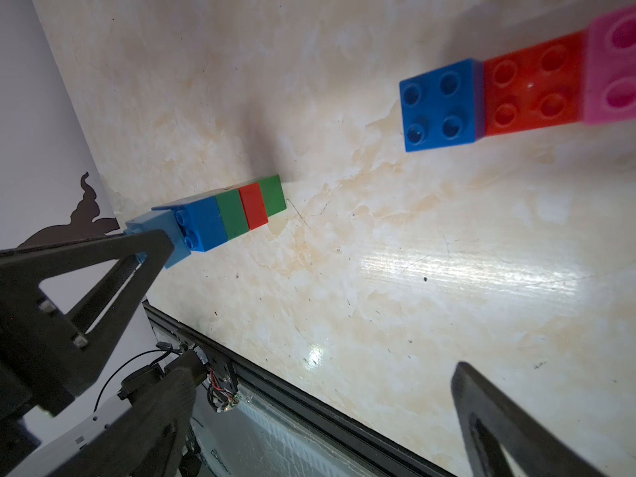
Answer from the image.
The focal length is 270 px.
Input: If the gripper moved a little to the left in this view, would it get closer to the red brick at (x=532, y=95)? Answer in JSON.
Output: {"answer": "no"}
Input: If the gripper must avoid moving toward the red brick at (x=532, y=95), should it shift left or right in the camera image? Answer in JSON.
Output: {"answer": "left"}
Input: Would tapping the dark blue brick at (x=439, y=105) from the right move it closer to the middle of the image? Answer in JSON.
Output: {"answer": "yes"}
